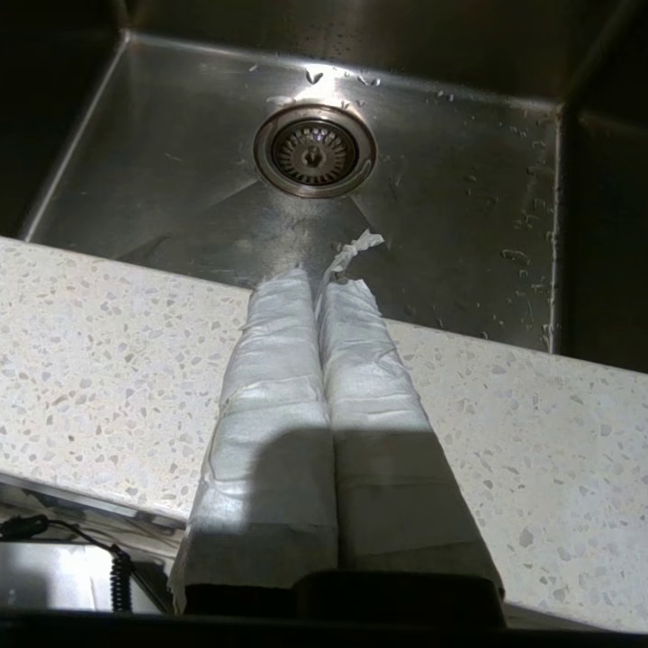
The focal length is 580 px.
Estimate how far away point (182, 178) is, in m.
0.561
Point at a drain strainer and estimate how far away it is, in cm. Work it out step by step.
Location: (314, 147)
Edge pixels: (255, 151), (373, 151)
Size in pixels = 373 − 255 = 118 px
True size ≈ 11.8 cm
Distance from the camera = focal length × true size / size in pixels = 580 × 11.8 / 118 = 58.0 cm
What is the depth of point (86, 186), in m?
0.559
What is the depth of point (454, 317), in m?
0.490
